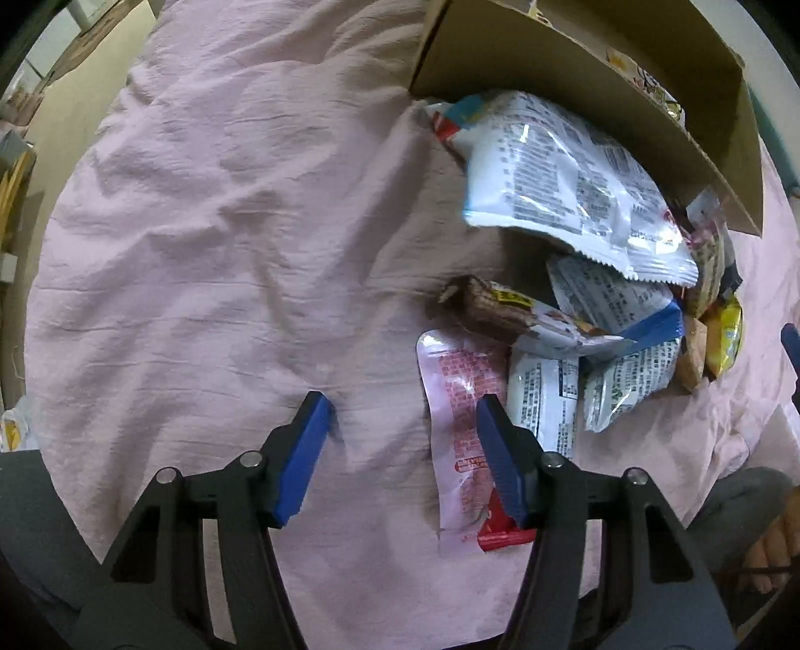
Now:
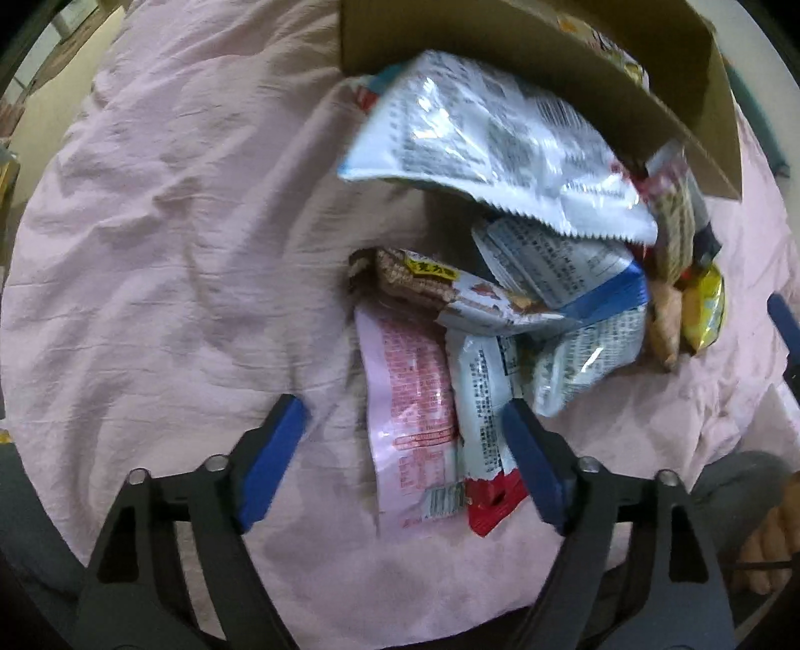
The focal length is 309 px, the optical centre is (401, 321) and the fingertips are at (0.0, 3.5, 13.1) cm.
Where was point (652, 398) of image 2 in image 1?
[674, 418]
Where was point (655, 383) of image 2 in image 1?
[677, 404]
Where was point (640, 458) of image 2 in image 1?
[664, 474]
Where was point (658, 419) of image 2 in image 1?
[679, 437]
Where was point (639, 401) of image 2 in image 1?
[664, 421]
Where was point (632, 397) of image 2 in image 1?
[659, 417]
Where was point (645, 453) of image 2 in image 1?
[668, 469]
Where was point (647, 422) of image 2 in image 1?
[670, 440]
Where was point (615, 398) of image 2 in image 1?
[648, 418]
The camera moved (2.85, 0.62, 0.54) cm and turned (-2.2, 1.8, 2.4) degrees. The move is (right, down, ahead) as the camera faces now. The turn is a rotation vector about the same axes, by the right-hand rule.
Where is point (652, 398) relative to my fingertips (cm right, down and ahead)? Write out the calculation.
In image 1: (674, 418)
Lens distortion: too large to triangulate
Depth by eye: about 14.6 cm
Right of the camera: about 16.2 cm
Down from the camera: about 5.0 cm
Offset = (right, down, depth) - fingertips = (16.2, 5.0, 14.6) - (0.0, 3.5, 13.1) = (16.2, 1.5, 1.5) cm
Would the fingertips close on that exact spot? no
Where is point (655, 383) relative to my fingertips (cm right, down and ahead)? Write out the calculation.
In image 1: (677, 404)
Lens distortion: too large to triangulate
Depth by eye: about 14.8 cm
Right of the camera: about 16.6 cm
Down from the camera: about 4.1 cm
Offset = (right, down, depth) - fingertips = (16.6, 4.1, 14.8) - (0.0, 3.5, 13.1) = (16.6, 0.6, 1.7) cm
Would the fingertips close on that exact spot? no
